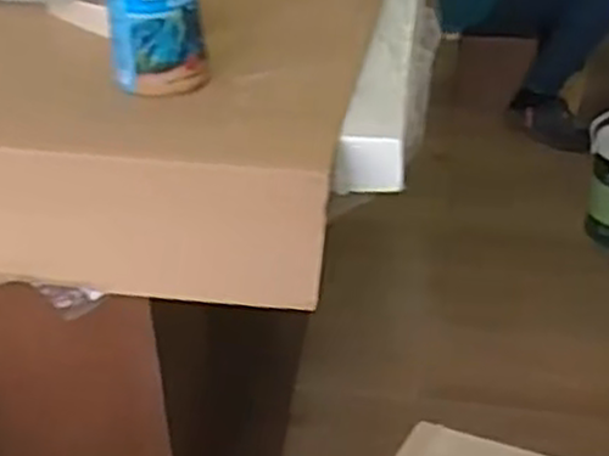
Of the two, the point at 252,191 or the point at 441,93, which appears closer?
the point at 252,191

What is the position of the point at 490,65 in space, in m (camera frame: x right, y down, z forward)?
(0.472, -0.415, 2.300)

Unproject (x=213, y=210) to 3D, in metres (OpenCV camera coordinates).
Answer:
(-0.055, -0.010, 0.571)

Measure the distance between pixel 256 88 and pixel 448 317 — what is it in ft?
4.860

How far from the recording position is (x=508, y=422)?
144.3cm

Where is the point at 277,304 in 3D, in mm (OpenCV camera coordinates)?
(-16, 46, 551)

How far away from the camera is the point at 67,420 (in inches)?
42.10

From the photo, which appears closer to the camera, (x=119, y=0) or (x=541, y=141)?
(x=119, y=0)

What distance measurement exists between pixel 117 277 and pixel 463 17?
1848mm

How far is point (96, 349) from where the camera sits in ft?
3.326

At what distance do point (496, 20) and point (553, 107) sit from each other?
25.8 centimetres

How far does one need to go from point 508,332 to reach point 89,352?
3.737ft

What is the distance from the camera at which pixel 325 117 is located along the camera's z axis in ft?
1.936

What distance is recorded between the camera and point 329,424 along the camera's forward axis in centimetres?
140.5

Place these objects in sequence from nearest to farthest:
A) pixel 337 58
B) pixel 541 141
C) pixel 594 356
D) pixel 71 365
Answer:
pixel 337 58 → pixel 71 365 → pixel 594 356 → pixel 541 141

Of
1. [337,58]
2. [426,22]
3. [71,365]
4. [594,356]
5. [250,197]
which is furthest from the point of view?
[594,356]

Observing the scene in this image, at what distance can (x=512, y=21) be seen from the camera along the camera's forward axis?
7.336 ft

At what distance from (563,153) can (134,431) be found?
1.538 meters

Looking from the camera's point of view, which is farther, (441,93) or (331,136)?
(441,93)

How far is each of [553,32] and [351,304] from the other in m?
0.824

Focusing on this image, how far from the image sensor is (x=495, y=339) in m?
1.870

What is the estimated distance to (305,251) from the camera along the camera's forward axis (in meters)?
0.548

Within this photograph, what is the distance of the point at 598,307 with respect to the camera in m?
1.961
